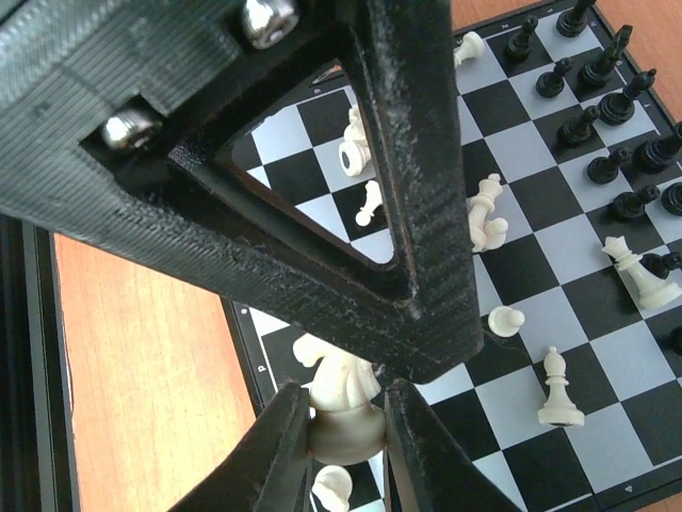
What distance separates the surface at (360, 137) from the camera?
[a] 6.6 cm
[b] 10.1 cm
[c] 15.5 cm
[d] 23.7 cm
d

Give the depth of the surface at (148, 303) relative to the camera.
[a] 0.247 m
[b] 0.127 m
a

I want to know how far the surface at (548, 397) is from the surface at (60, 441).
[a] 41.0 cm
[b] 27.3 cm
b

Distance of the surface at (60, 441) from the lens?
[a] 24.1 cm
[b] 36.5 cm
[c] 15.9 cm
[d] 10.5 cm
a

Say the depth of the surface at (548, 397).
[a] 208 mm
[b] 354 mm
a

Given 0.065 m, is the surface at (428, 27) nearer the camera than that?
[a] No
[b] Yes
b

